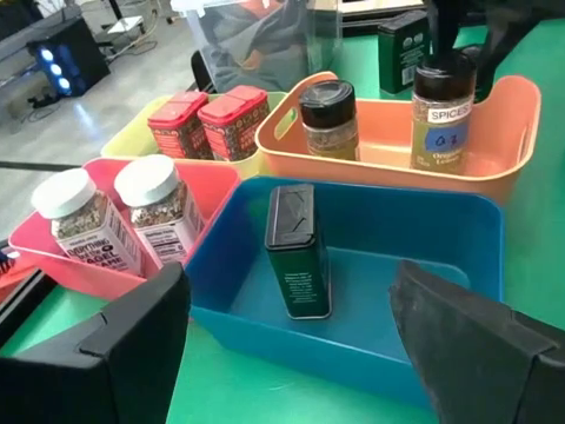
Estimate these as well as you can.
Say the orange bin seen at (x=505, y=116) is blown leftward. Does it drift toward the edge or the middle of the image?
The middle
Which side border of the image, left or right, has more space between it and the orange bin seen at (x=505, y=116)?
Left
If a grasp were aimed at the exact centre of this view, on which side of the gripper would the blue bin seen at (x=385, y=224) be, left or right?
Right
